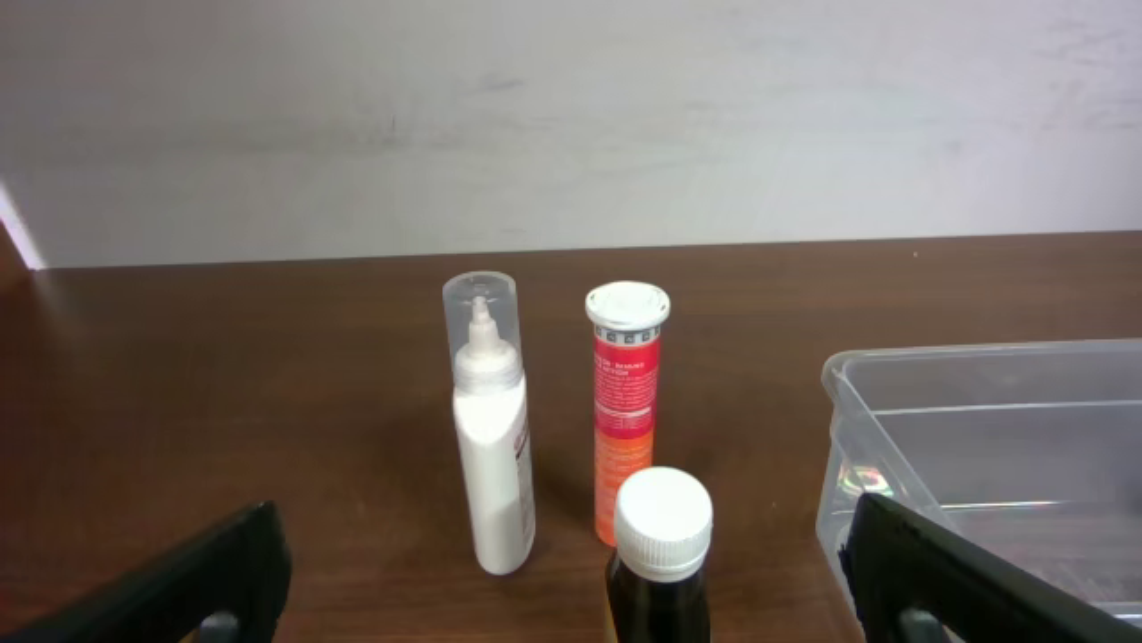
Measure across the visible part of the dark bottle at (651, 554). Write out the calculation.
True size ~ 2.7 cm
Edges: (614, 554), (704, 556)
Size in pixels = sqrt((704 - 614)**2 + (556 - 554)**2) = 90 px
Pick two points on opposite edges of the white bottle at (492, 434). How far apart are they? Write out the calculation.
True size ~ 2.9 cm
Edges: (459, 437), (526, 433)
Size in pixels = sqrt((526 - 459)**2 + (437 - 433)**2) = 67 px
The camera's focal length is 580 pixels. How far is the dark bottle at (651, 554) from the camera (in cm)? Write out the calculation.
Depth = focal length * true size / size in pixels = 580 * 2.7 / 90 = 17.4 cm
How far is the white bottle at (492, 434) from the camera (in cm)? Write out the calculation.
Depth = focal length * true size / size in pixels = 580 * 2.9 / 67 = 25.1 cm
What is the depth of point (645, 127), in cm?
56.7
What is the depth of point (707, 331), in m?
0.479
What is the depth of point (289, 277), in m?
0.590
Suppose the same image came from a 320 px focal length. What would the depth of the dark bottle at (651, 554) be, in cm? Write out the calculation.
Depth = focal length * true size / size in pixels = 320 * 2.7 / 90 = 9.6 cm
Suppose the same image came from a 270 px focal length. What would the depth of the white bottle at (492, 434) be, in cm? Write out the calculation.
Depth = focal length * true size / size in pixels = 270 * 2.9 / 67 = 11.7 cm
